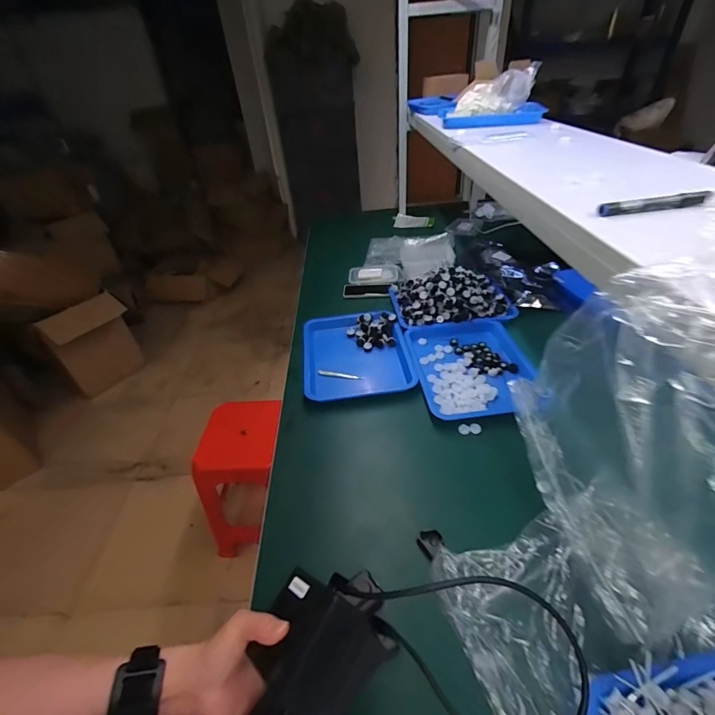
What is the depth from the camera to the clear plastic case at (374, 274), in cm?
117.8
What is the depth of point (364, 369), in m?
0.87
